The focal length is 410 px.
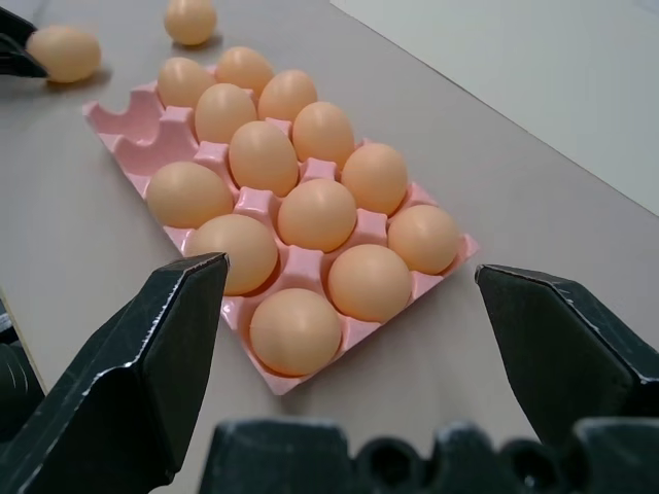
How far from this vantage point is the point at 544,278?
78mm

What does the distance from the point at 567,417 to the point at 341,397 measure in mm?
135

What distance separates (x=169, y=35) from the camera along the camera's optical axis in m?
0.377

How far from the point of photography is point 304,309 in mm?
174

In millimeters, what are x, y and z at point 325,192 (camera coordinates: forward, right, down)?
(208, 1, -26)

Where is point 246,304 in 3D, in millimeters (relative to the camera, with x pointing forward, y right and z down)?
(189, -36, 28)

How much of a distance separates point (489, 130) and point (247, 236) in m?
0.242

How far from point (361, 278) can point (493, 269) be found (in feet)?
0.320

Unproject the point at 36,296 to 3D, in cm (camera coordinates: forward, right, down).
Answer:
(21.1, -15.1, 2.8)

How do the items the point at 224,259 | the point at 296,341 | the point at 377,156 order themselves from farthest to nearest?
the point at 377,156 → the point at 296,341 → the point at 224,259

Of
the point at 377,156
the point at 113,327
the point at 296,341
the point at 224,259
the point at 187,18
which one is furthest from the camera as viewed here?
the point at 187,18

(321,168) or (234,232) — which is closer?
(234,232)

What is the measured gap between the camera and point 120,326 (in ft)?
0.201

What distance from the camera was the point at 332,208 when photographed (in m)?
0.205

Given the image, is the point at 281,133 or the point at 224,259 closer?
the point at 224,259

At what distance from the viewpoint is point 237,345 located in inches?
8.11

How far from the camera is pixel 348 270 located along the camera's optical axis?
0.194 metres

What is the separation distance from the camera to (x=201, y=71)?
279mm

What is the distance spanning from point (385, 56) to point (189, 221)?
11.15 inches

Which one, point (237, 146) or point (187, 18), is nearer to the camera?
point (237, 146)

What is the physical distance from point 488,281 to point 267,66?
25.9 centimetres

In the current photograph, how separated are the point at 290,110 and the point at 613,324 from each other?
23.6cm

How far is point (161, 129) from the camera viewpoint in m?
0.255
